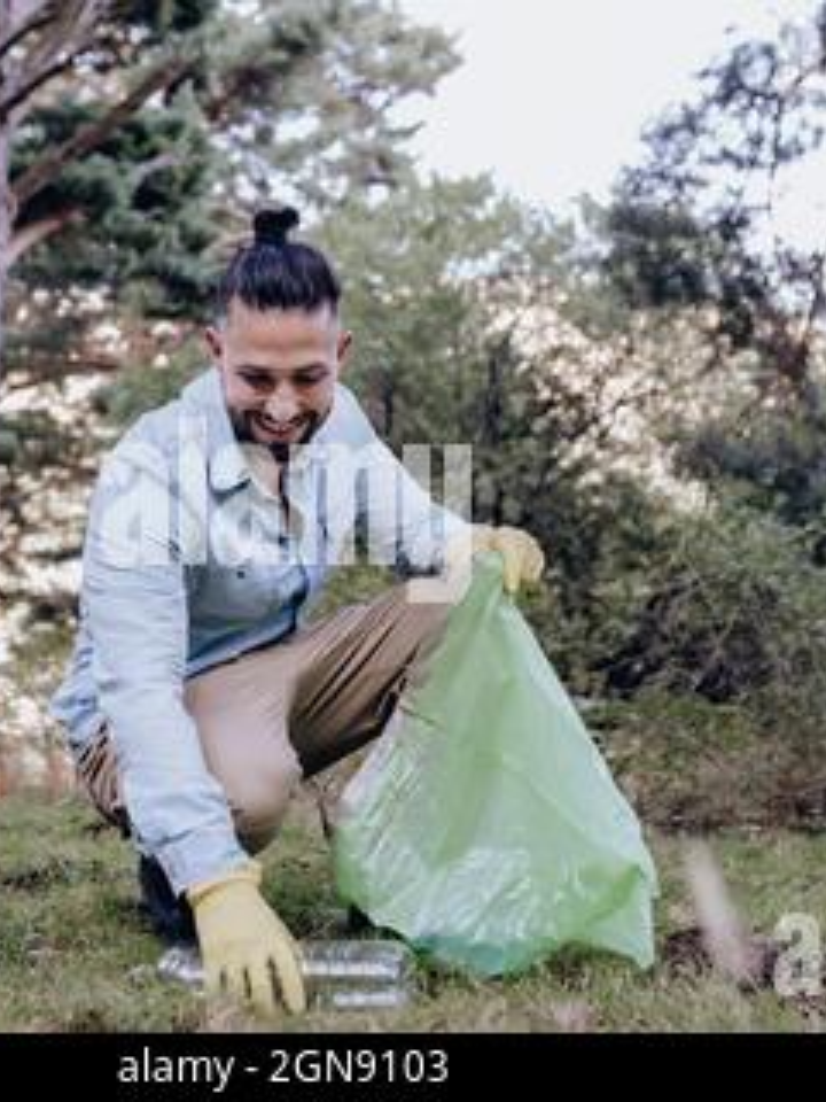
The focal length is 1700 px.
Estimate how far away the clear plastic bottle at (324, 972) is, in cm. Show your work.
Opposite edges: (157, 972), (412, 972)
Physical size ≈ 34.3 cm
Size in pixels = 412 - 157 = 255 px
Distance = focal length * physical size / size in pixels = 1700 * 34.3 / 255 = 228.7 cm
